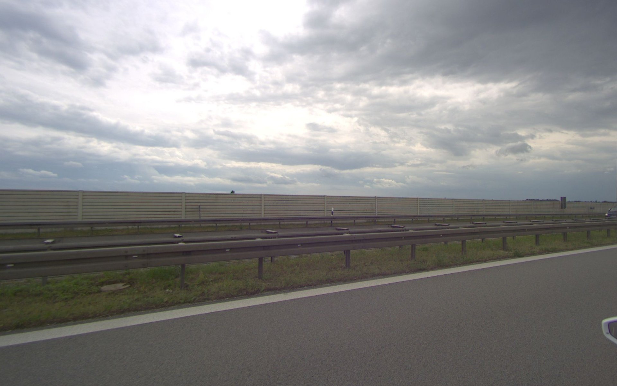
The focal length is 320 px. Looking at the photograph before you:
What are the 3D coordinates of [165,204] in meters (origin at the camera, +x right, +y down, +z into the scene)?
(-8.47, 0.53, 18.39)

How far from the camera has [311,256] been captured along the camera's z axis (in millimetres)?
7645

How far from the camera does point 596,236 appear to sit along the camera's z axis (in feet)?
39.9

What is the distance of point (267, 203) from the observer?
2150 cm

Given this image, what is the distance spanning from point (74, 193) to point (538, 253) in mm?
20020

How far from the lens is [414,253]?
816 cm

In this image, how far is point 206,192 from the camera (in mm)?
19548

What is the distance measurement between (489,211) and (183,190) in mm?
28523

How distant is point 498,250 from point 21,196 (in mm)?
20362

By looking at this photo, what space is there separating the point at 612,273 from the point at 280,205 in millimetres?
17592

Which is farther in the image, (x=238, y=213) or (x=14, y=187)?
(x=238, y=213)

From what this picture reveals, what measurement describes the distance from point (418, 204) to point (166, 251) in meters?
27.0

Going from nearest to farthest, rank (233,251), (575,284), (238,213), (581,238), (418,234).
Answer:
(233,251)
(575,284)
(418,234)
(581,238)
(238,213)

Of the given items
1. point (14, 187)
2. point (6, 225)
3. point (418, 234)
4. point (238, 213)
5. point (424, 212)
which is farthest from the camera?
point (424, 212)

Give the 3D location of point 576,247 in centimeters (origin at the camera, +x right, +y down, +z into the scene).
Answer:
(821, 154, 979)

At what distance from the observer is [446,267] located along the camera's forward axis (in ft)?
22.1

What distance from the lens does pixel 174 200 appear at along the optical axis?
18.6m

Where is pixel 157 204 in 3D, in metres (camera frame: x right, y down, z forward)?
(-8.83, 0.52, 18.21)

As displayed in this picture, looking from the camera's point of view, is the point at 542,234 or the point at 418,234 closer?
the point at 418,234

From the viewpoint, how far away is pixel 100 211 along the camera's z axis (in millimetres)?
16866

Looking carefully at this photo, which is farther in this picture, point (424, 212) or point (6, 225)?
point (424, 212)

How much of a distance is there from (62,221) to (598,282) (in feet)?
62.3

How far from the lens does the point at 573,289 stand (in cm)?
530
